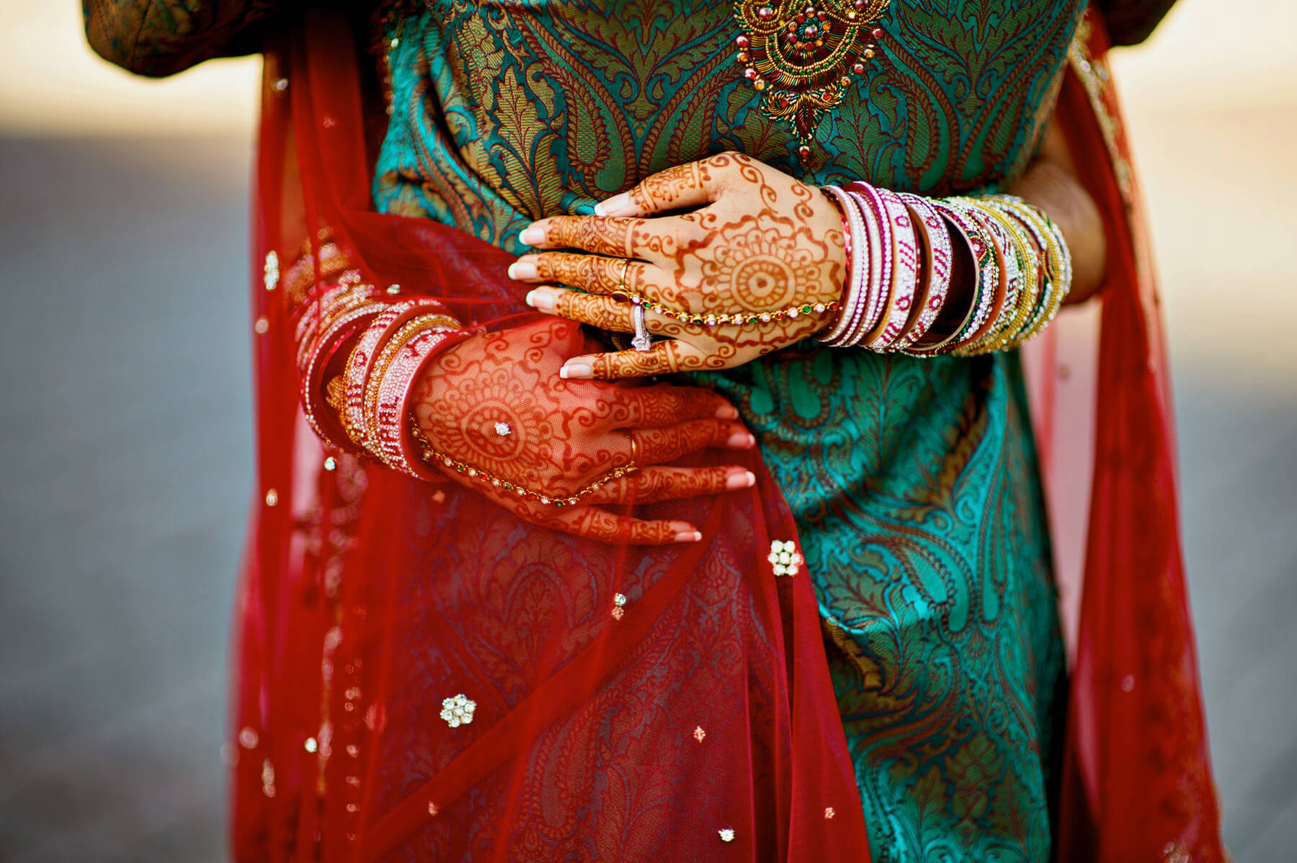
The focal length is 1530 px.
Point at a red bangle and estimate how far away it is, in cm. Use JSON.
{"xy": [932, 269], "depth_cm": 71.5}
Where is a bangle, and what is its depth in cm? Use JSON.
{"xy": [898, 272], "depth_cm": 70.6}
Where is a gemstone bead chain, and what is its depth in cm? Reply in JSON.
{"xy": [726, 319], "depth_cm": 69.8}
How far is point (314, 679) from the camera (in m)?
0.854
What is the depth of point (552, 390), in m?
0.710
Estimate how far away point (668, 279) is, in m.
0.692
